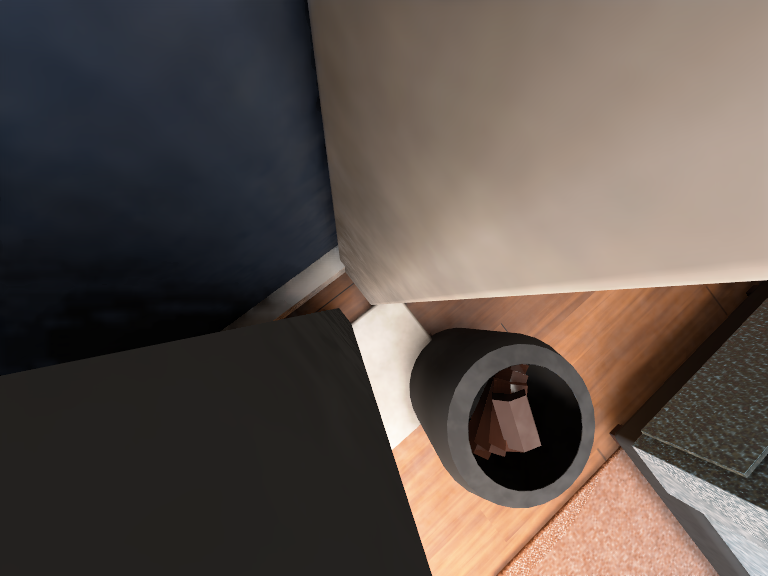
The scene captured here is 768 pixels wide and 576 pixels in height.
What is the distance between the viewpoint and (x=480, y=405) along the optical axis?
705mm

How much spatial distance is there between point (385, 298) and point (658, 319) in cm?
116.3

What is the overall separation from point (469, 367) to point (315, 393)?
0.59 m

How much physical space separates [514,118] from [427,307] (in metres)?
0.89

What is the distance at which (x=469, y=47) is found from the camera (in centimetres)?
7.5

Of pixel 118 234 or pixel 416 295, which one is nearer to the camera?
pixel 118 234

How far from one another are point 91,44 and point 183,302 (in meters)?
0.36

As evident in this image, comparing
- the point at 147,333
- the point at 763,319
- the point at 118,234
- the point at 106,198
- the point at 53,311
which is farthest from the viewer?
the point at 763,319

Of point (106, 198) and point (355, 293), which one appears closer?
point (106, 198)

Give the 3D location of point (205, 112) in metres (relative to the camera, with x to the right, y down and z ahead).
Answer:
(-0.111, -0.110, 0.179)

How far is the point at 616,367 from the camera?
1.04m

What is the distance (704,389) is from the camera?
0.81m

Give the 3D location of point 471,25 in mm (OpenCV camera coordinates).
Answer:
(22, -65, 71)

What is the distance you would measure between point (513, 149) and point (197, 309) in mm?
537

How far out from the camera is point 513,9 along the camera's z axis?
61 mm

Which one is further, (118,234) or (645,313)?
(645,313)

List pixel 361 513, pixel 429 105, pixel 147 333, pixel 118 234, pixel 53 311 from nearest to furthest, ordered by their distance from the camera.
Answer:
1. pixel 361 513
2. pixel 429 105
3. pixel 118 234
4. pixel 53 311
5. pixel 147 333

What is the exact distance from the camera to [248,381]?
0.143ft

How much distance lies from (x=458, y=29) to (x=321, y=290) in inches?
34.34

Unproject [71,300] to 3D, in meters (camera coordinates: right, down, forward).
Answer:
(-0.270, 0.011, 0.247)

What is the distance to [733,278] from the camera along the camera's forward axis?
0.06m

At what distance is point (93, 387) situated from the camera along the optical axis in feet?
0.07

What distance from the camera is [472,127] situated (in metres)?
0.09
